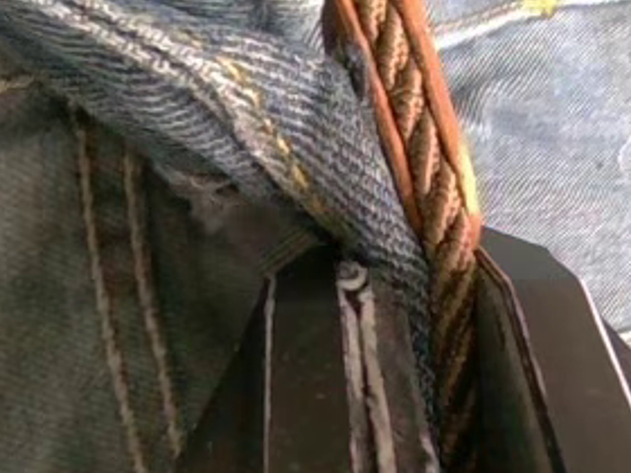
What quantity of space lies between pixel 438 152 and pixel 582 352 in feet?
0.078

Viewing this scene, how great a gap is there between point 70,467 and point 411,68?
54 mm

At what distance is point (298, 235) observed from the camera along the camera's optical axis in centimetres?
8.7

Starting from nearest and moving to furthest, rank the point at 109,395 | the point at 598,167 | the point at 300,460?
the point at 300,460, the point at 109,395, the point at 598,167

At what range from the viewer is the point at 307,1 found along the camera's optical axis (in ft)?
0.272

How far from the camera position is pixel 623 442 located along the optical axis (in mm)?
63

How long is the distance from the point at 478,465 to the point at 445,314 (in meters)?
0.013

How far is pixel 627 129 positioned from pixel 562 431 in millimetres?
107

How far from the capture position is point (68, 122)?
0.102m

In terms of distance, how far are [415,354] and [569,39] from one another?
9.7cm

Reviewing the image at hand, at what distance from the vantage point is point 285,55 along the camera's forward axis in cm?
8.2

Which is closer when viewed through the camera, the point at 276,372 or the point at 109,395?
the point at 276,372

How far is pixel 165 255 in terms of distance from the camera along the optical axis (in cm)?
10.3

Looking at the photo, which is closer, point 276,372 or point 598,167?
point 276,372

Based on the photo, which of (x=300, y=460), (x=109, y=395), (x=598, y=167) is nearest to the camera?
(x=300, y=460)

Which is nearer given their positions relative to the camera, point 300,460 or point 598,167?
point 300,460

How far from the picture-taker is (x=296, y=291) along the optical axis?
0.252 ft

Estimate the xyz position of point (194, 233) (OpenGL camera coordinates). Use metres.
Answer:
(-0.014, 0.000, -0.103)

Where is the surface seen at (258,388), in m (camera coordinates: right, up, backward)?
(-0.004, -0.011, -0.067)

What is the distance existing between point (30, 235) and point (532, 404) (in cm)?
5.8

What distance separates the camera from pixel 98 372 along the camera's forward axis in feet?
0.321

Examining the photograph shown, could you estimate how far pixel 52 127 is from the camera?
10.1 cm

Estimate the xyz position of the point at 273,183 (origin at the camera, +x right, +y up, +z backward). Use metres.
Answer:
(-0.004, 0.005, -0.083)
